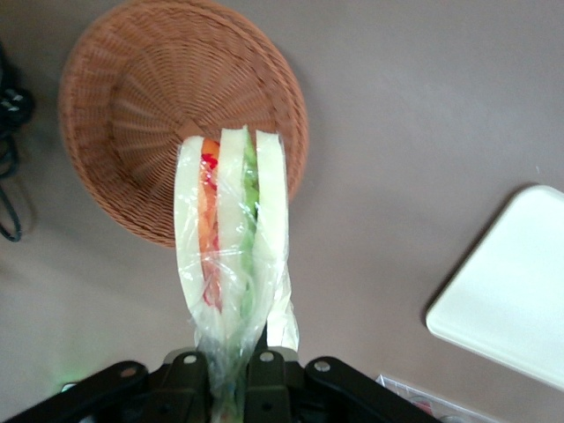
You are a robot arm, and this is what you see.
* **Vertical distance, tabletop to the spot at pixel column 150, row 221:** 0.041 m
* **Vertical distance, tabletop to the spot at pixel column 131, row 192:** 0.025 m
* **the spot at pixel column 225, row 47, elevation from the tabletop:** 0.018 m
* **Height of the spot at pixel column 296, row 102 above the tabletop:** 0.059 m
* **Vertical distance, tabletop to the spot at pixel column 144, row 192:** 0.015 m
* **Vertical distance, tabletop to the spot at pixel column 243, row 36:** 0.058 m
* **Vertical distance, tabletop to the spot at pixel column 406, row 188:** 0.000 m
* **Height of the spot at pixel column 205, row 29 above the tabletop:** 0.032 m
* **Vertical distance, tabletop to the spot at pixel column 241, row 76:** 0.015 m
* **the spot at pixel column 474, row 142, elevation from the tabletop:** 0.000 m
